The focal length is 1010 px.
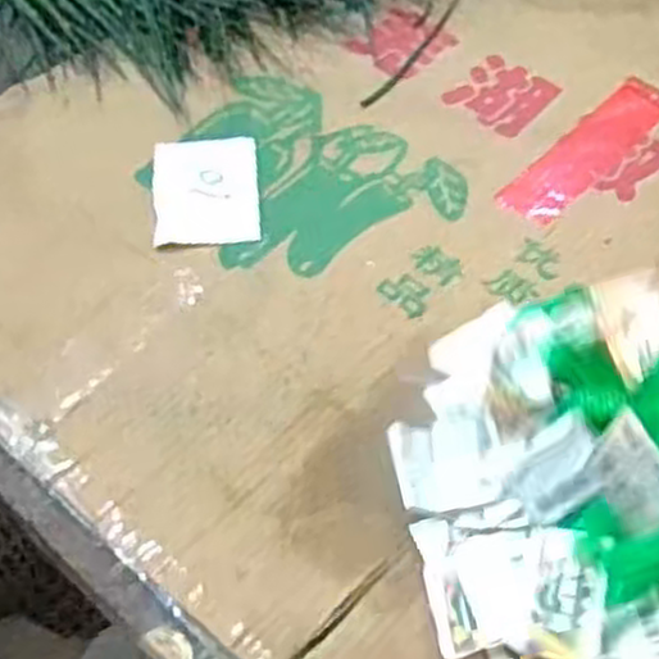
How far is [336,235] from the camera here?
70.3 centimetres

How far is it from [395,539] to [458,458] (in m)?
0.057

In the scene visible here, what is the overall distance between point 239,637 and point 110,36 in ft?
1.712

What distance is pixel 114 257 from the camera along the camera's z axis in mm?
717

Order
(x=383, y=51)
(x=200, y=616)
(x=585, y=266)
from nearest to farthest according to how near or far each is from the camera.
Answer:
(x=200, y=616) < (x=585, y=266) < (x=383, y=51)

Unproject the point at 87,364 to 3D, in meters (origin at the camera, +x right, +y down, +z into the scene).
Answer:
(-0.152, 0.022, 0.650)

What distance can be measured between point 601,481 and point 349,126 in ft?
1.257

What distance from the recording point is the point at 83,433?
61.5cm

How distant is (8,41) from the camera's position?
0.846 m

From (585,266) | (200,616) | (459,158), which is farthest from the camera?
(459,158)

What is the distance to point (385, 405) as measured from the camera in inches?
24.31

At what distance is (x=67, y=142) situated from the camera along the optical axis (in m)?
0.772

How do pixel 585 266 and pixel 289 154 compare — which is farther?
pixel 289 154

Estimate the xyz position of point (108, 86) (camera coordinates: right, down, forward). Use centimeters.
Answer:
(-17.3, -19.2, 80.5)

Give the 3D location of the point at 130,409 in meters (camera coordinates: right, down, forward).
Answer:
(-0.120, 0.048, 0.622)

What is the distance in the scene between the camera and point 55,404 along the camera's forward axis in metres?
0.629

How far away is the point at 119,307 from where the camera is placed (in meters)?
0.682

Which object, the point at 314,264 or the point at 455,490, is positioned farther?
the point at 314,264

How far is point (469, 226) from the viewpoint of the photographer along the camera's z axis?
701 millimetres

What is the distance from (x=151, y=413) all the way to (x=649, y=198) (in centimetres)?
37.4

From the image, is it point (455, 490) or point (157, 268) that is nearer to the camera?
point (455, 490)

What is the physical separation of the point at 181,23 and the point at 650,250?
0.419 m

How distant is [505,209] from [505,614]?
1.044 feet
